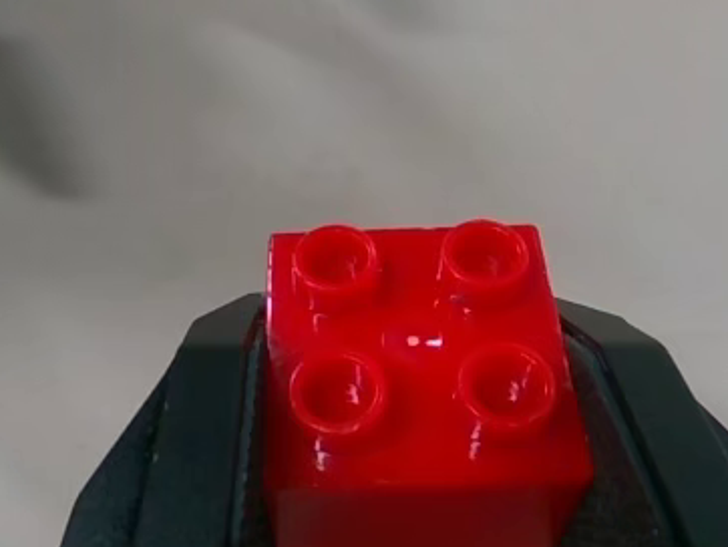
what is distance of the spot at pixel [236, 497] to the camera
6.3 centimetres.

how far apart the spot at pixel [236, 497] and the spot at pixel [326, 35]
11.5 centimetres.

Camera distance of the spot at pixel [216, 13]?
16.2 centimetres.

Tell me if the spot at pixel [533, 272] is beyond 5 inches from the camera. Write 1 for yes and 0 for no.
0

